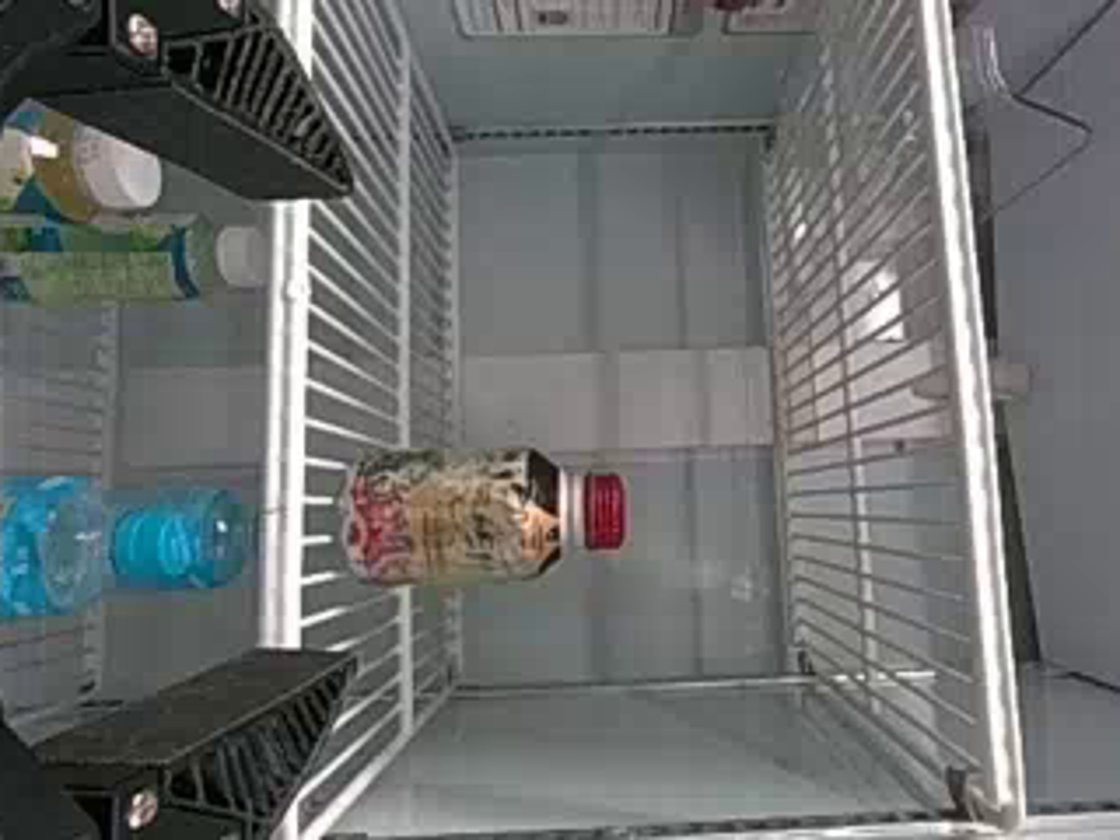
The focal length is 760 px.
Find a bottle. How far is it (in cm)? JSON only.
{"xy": [169, 257], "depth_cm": 47.3}
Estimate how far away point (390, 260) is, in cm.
48.7
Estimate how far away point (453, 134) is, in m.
0.646
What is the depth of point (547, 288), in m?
0.664
